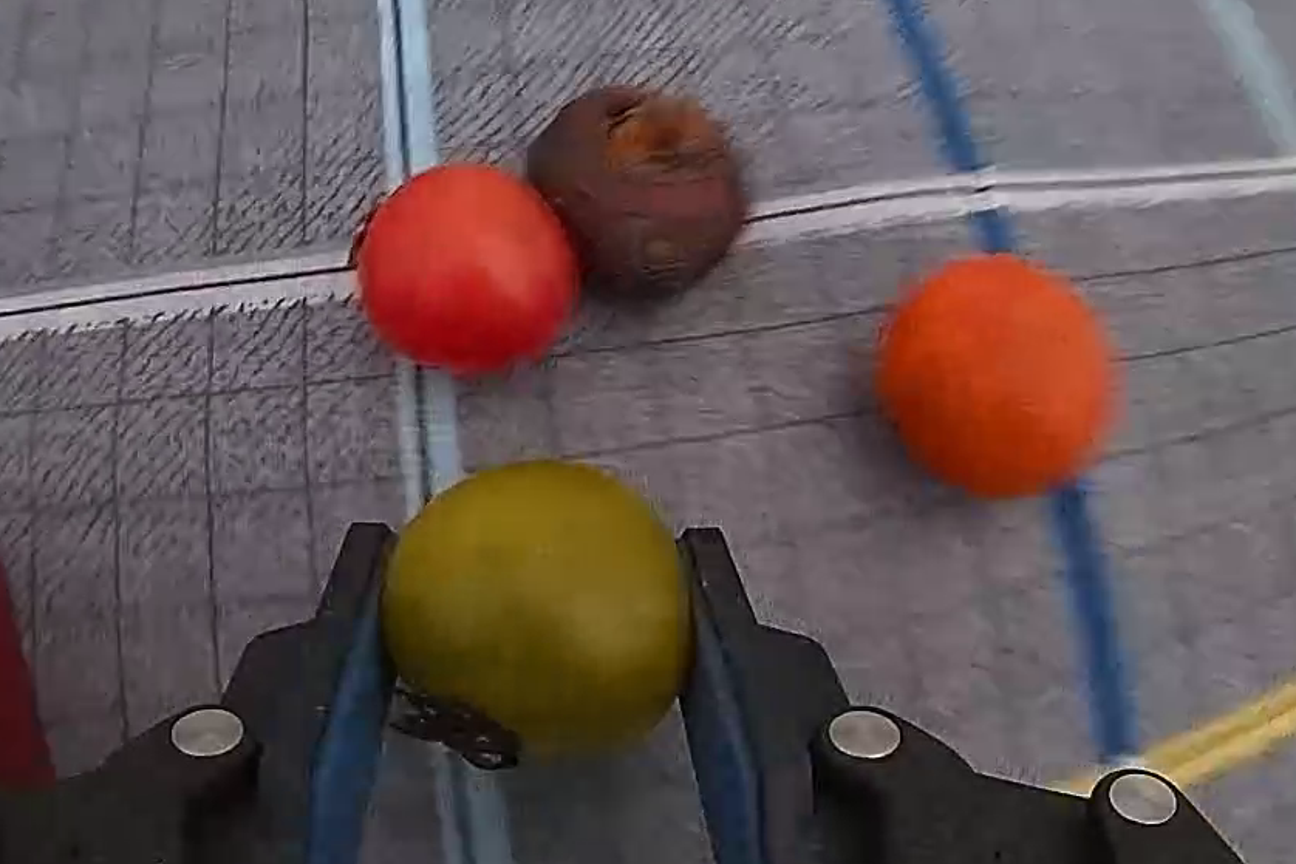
For my lab report, what is the width of the red tomato at (x=461, y=266)?
3.0 cm

Let me check the distance from the red tomato at (x=461, y=266) to the dark brown wrinkled fruit at (x=633, y=169).
3.1 cm

Tell me how far into the scene the red tomato at (x=461, y=266) sits, measured from the camera.
12.8 cm

